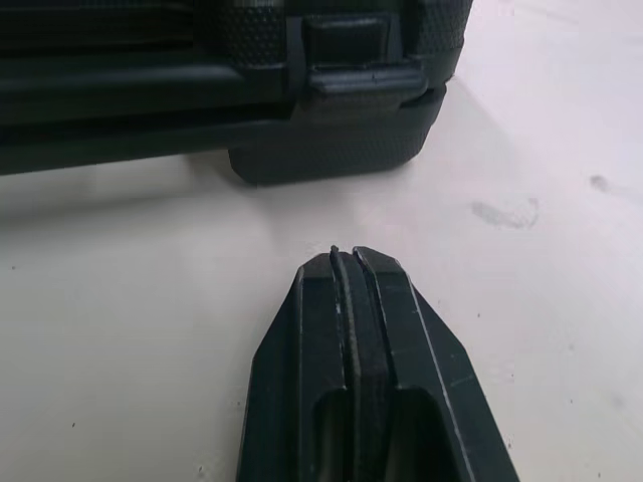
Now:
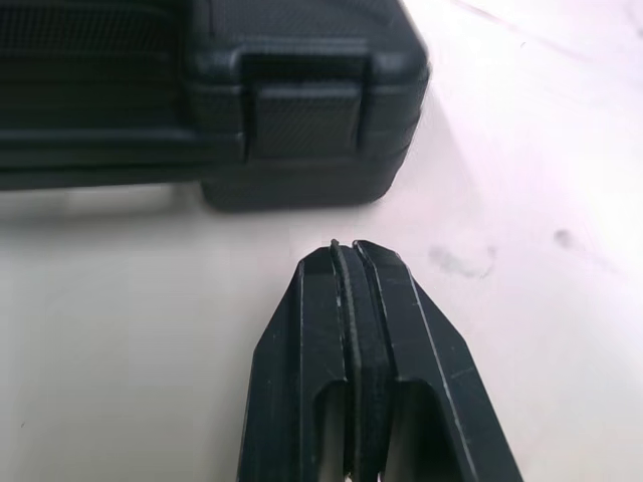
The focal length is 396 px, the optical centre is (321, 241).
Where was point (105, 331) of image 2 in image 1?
[146, 324]
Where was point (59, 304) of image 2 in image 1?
[89, 301]
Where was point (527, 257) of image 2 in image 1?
[570, 203]
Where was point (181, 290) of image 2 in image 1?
[221, 272]
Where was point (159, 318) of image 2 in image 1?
[202, 304]
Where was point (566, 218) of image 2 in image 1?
[597, 163]
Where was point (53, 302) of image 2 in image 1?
[82, 300]
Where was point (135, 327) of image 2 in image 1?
[177, 316]
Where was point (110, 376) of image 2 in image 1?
[158, 370]
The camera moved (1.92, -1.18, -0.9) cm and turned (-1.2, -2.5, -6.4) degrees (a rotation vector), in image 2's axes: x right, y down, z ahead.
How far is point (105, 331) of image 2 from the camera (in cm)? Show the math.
Same point in image 1: (146, 324)
Lens distortion: small
With the camera's turn undone = (146, 324) rotated by (1.2, 2.5, 6.4) degrees = (159, 295)
Shift in x = 159 - 105 = 54 px
Pixels from centre = 159 - 321 = -162 px
Depth = (focal length · move right - pixels from centre · move ahead) / shift = (396 · 1.92 - (-162) · (-0.9)) / 54 = (760.32 - 145.8) / 54 = 614.52 / 54 = 11.4 cm
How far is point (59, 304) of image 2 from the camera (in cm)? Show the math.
Same point in image 1: (89, 301)
Lens distortion: small
With the camera's turn undone = (89, 301) rotated by (1.2, 2.5, 6.4) degrees = (108, 267)
Shift in x = 108 - 59 = 49 px
Pixels from centre = 108 - 321 = -213 px
Depth = (focal length · move right - pixels from centre · move ahead) / shift = (396 · 1.92 - (-213) · (-0.9)) / 49 = (760.32 - 191.7) / 49 = 568.62 / 49 = 11.6 cm
